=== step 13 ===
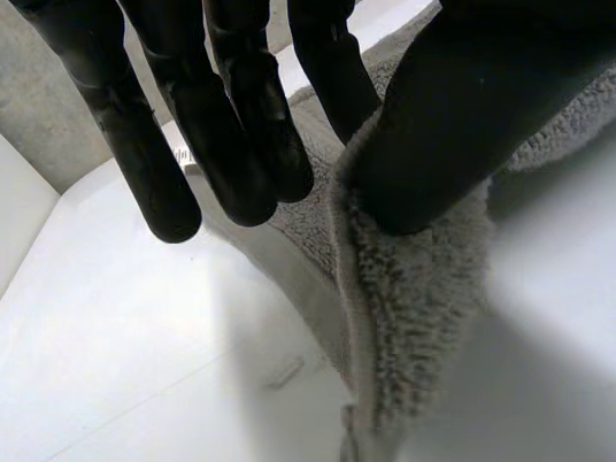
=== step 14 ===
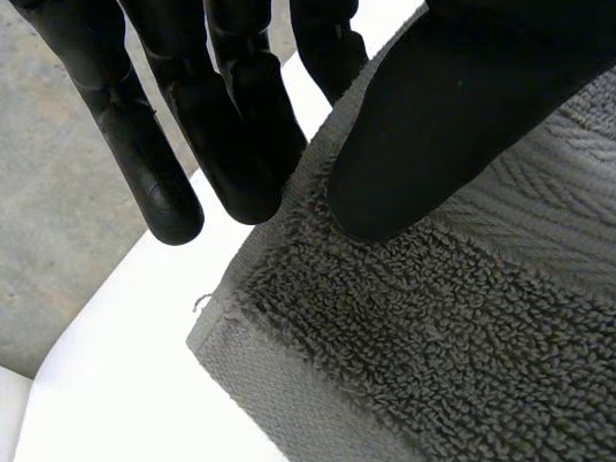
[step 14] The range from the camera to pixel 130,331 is 0.353 metres.
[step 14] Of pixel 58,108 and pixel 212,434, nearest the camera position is pixel 212,434.
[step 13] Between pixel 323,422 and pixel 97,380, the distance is 0.143 metres.
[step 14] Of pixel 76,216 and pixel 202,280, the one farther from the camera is pixel 76,216.
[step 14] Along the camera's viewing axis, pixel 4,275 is 0.468 metres out.
